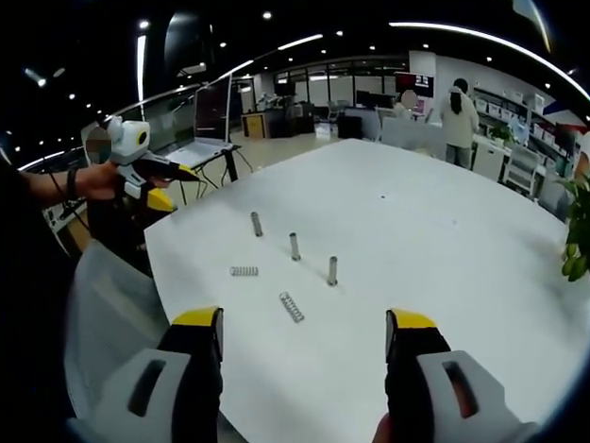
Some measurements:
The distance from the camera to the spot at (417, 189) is 54 cm.
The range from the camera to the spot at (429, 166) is 71 cm.
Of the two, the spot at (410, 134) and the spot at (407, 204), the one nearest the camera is the spot at (407, 204).
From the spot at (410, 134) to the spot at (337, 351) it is 127 cm.
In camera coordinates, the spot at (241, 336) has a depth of 25 cm.
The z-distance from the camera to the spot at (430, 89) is 200 cm.
